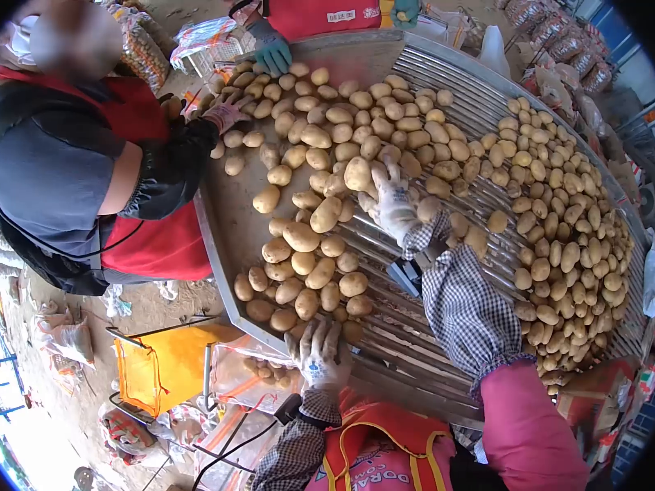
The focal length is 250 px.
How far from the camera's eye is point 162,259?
0.500m

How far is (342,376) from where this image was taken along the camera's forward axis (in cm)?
42.0

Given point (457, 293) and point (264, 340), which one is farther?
point (264, 340)

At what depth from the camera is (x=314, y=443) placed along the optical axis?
327 mm

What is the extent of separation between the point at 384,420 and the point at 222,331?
945 mm

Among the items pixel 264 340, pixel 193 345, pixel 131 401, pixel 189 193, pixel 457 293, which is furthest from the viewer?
pixel 193 345

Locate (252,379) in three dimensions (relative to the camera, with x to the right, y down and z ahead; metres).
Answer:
(-0.292, 0.533, 0.861)

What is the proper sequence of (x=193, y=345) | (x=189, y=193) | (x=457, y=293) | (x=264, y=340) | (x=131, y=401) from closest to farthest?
(x=457, y=293), (x=189, y=193), (x=264, y=340), (x=131, y=401), (x=193, y=345)

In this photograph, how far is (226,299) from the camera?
479 millimetres

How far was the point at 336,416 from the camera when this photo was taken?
0.377 m

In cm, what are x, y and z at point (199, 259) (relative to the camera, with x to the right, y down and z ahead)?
(-36.8, 3.9, 65.7)

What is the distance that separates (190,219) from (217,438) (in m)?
0.784

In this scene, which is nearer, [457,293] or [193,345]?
[457,293]

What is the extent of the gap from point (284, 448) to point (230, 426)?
2.161 feet

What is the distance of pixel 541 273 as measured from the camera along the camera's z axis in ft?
1.393

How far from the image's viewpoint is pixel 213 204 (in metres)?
0.553

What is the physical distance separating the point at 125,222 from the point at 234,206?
26.4cm

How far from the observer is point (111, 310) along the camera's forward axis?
1.271 metres

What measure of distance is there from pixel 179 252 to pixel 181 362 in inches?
27.15

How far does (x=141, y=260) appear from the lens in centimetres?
43.9

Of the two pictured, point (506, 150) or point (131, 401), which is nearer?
point (506, 150)

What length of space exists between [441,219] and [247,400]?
68.4 centimetres

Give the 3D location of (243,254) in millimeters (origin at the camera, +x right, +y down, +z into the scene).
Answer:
(-189, 20, 544)
